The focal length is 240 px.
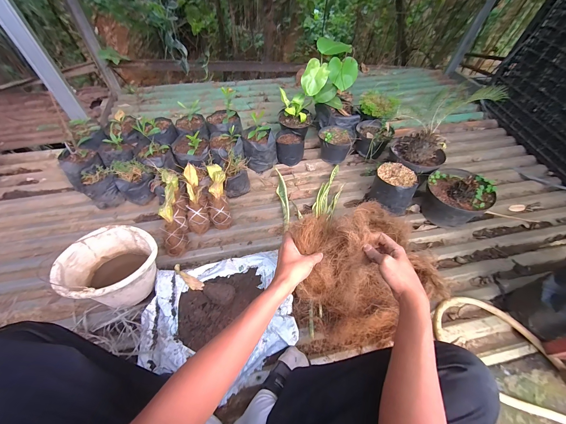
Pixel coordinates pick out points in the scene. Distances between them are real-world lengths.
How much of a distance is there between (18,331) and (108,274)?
46.5 centimetres

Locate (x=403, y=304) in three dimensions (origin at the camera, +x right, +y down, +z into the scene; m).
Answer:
(0.198, 0.151, 0.399)

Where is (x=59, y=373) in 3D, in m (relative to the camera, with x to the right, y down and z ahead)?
(-0.342, 0.247, 0.372)

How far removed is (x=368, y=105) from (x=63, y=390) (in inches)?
52.85

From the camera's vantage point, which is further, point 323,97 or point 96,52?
point 96,52

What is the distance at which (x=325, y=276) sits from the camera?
0.501 m

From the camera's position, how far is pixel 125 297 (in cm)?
68.6

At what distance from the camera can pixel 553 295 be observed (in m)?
0.620

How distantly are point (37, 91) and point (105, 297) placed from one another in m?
1.677

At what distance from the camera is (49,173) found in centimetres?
111.1

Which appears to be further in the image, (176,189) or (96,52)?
(96,52)

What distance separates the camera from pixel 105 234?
733mm

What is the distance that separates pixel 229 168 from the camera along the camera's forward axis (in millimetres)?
1001

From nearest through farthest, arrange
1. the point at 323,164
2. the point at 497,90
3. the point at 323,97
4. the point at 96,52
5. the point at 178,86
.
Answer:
1. the point at 497,90
2. the point at 323,97
3. the point at 323,164
4. the point at 96,52
5. the point at 178,86

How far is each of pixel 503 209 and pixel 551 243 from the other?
7.53 inches

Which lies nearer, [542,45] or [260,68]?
[542,45]

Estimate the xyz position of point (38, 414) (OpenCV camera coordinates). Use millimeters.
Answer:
(-351, 290, 349)

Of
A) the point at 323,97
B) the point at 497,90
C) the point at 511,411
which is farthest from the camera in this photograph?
the point at 323,97

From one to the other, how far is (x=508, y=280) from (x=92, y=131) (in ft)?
5.572

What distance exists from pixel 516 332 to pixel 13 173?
2013mm

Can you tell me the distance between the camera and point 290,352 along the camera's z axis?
64.3cm

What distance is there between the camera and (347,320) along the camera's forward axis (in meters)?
0.676

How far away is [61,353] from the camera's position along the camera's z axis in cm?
37.6
